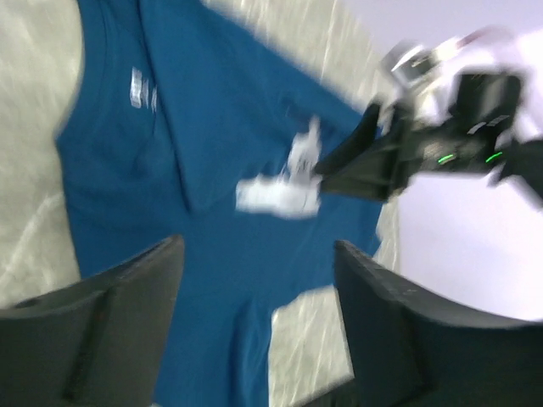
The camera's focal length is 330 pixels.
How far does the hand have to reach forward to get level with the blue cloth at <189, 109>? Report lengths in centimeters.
19.5 cm
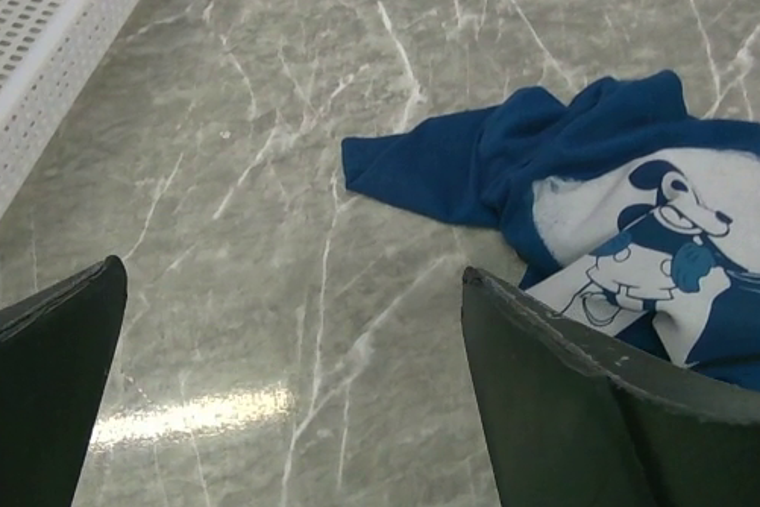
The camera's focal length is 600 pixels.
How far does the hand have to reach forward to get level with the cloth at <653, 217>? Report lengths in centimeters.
10.7 cm
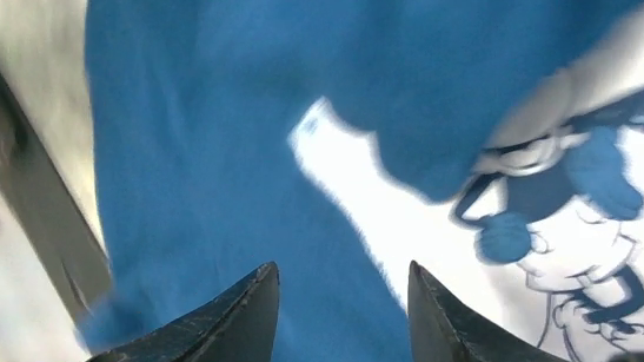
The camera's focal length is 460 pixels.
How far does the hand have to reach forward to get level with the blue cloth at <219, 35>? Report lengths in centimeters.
13.0 cm
